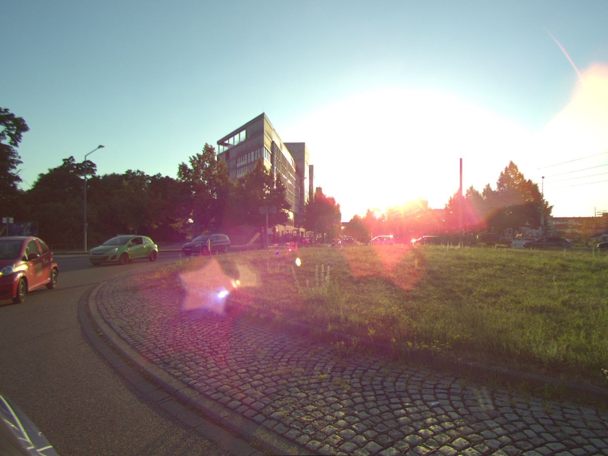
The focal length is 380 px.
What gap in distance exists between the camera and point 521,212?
208 ft

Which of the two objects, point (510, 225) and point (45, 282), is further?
point (510, 225)

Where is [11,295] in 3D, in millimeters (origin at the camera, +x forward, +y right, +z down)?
(8474, -6388, 1423)

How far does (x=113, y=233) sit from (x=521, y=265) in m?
75.8

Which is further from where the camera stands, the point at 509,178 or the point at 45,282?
the point at 509,178

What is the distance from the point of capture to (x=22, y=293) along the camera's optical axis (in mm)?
8835

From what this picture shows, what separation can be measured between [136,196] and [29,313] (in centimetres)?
3736

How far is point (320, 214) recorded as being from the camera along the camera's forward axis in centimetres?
7769

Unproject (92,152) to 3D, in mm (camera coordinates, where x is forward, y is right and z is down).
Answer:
(38221, -20972, -7304)

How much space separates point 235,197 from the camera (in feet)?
175

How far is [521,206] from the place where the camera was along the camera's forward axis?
63.7 metres

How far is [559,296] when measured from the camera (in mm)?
6477

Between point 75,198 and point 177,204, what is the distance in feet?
98.3

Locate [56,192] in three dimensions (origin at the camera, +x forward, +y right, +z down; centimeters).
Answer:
(5991, -3837, -533)

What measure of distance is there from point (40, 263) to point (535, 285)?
38.7 ft

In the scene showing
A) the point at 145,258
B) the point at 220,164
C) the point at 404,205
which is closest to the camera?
the point at 145,258

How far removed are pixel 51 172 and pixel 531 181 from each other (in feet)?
295

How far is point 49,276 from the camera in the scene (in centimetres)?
1048

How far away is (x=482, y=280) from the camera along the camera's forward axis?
8.96 meters

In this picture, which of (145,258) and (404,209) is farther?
(404,209)

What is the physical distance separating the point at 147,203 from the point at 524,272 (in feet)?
133

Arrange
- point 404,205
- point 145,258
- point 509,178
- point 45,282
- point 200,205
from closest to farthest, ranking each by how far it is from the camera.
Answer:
1. point 45,282
2. point 145,258
3. point 200,205
4. point 404,205
5. point 509,178

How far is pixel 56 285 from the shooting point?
434 inches
